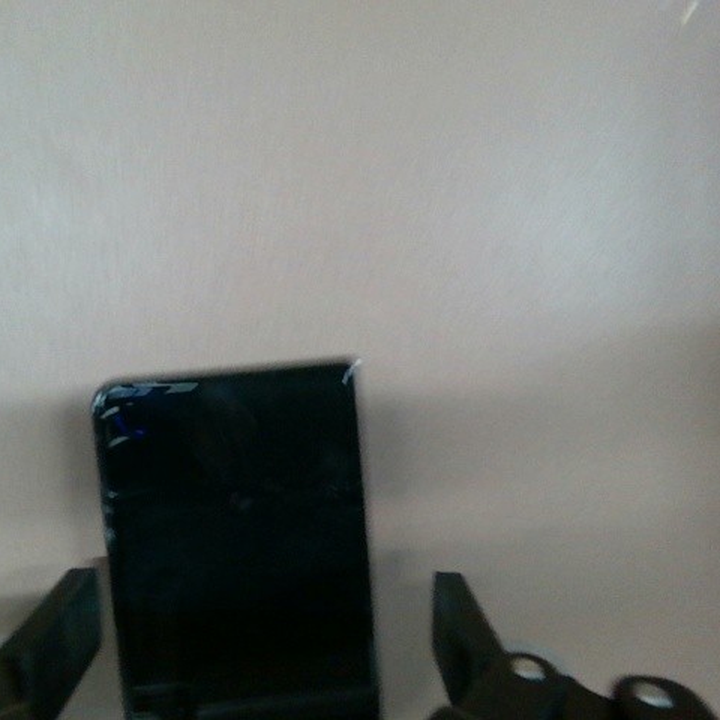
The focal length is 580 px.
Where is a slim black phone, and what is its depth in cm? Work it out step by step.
Pixel: (233, 494)
Endpoints: (110, 557), (366, 539)
Apparent span = sqrt((366 - 110)^2 + (557 - 539)^2) = 257 px
Physical span ≈ 6.0 cm
Distance from the camera = focal length * physical span / apparent span = 580 * 6.0 / 257 = 13.5 cm
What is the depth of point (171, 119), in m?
0.155
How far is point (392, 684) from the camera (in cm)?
17.9
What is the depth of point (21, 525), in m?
0.153
